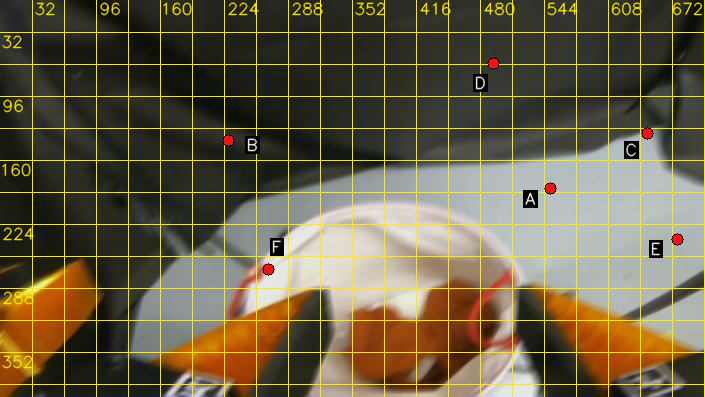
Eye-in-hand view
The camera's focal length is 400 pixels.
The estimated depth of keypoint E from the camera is 32.6 inches.
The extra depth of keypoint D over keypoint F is 5.4 inches.
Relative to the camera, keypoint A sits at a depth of 40.1 inches.
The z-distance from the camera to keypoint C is 38.3 inches.
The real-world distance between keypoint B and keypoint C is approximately 50.7 inches.
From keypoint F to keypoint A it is 32.7 inches.
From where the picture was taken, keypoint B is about 38.6 inches away.
